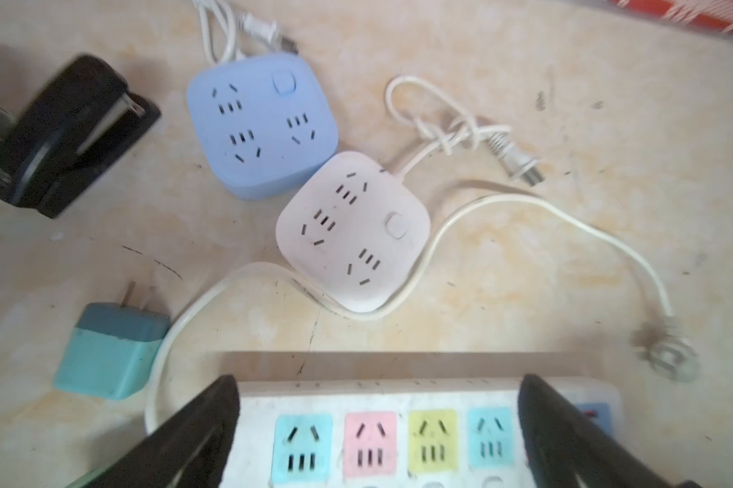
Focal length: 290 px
Q1. Coming at the teal plug from the side opposite the gripper: is that from the left or right in the image?
A1. left

Q2. Someone directly behind the camera, looking where it looks, wants to face the black stapler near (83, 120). Should they turn left or right?
A2. left

Q3. Turning the camera which way, left or right, would fail to move the black stapler toward the centre of the frame?
A3. right

Q4. If you stood in front of the camera, facing it, which way, left or right, would you turn your head to look straight at the teal plug?
A4. right

